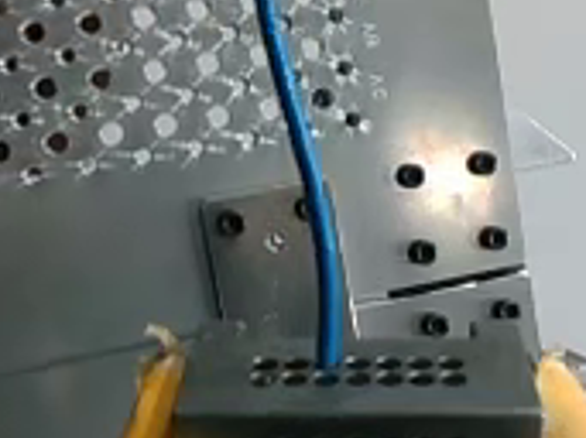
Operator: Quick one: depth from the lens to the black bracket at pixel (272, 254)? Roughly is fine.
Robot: approx. 388mm
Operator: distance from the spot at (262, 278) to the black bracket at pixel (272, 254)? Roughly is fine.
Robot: approx. 10mm
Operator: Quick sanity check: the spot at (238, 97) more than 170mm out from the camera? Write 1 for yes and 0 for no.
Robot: 1
